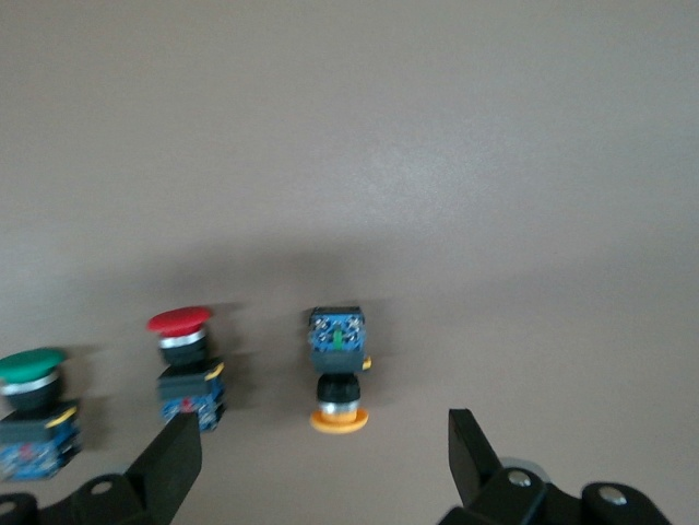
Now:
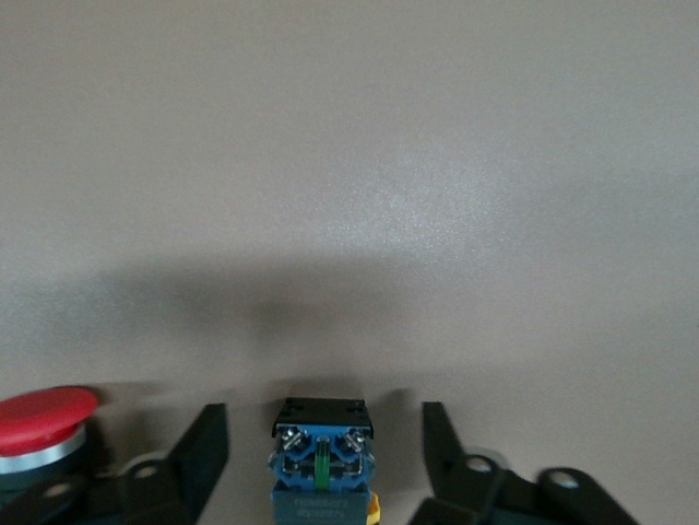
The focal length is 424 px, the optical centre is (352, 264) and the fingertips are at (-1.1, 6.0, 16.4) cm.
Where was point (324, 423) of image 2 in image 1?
[338, 313]
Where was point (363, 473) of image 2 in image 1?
[359, 339]
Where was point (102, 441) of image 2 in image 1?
[211, 336]
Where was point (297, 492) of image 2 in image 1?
[324, 351]
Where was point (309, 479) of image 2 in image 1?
[331, 344]
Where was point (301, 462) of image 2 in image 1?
[326, 335]
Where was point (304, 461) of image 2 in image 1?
[327, 334]
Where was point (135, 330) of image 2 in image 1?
[226, 273]
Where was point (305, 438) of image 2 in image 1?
[327, 322]
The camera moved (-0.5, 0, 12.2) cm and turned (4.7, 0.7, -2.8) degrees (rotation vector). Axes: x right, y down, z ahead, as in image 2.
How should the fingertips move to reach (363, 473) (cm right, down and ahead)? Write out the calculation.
Same point in image 1: (359, 339)
Lens distortion: small
With the camera's turn undone = (359, 339) rotated by (-4.7, -0.7, 2.8) degrees = (349, 376)
Disparity in y = 376 - 473 = -97 px
Pixels from centre = 376 - 264 = 112 px
Depth = (focal length × move down - pixels from centre × move ahead) / disparity = (424 × 0 - 112 × 12.2) / (-97) = (0 - 1366.4) / (-97) = -1366.4 / (-97) = 14.1 cm
Right of the camera = (x - centre x) × depth / focal length = (363 - 352) × 14.1 / 424 = 0.4 cm
Down from the camera = (y - centre y) × depth / focal length = (473 - 264) × 14.1 / 424 = 7.0 cm
Offset = (right, down, depth) - fingertips = (0.4, 7.0, 14.1) - (-1.1, 6.0, 16.4) = (1.5, 1.0, -2.3) cm
Would the fingertips close on that exact spot? yes
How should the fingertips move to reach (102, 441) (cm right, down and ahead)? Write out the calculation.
Same point in image 1: (211, 336)
Lens distortion: small
With the camera's turn undone = (211, 336) rotated by (-4.7, -0.7, 2.8) degrees = (198, 365)
Disparity in x = 198 - 102 = 96 px
Pixels from centre = 198 - 352 = -154 px
Depth = (focal length × move right - pixels from centre × move ahead) / disparity = (424 × (-0.5) - (-154) × 12.2) / 96 = (-212 - (-1878.8)) / 96 = 1666.8 / 96 = 17.4 cm
Right of the camera ≈ -10.4 cm
Down from the camera ≈ 7.4 cm
Offset = (right, down, depth) - fingertips = (-10.4, 7.4, 17.4) - (-1.1, 6.0, 16.4) = (-9.3, 1.4, 1.0) cm
Would the fingertips close on that exact spot? no
